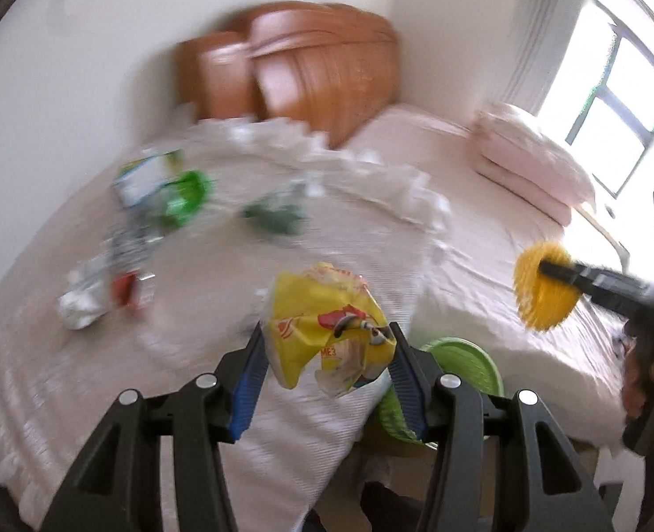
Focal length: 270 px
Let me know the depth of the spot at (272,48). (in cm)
50.5cm
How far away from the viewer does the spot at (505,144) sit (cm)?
92.7cm
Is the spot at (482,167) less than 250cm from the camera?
Yep
